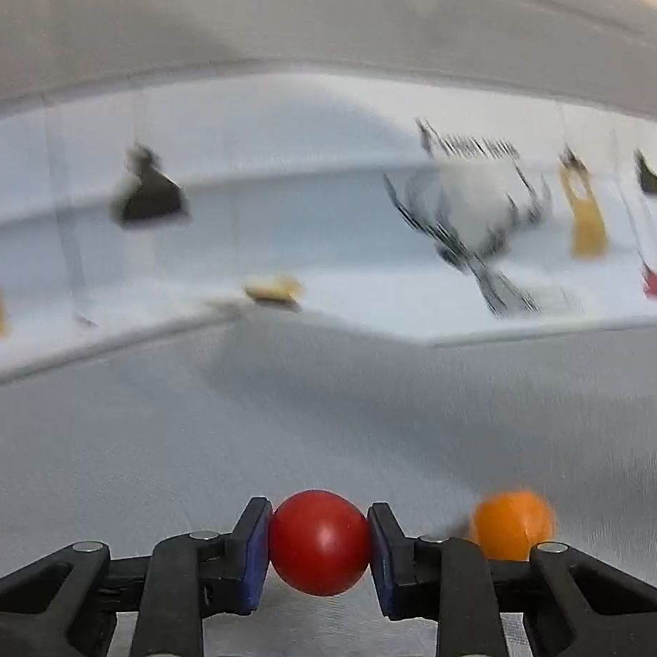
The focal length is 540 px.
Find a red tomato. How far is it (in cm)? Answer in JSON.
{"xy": [319, 539], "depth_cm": 12.0}
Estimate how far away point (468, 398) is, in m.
0.27
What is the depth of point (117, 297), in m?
0.39
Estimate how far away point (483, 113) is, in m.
0.45
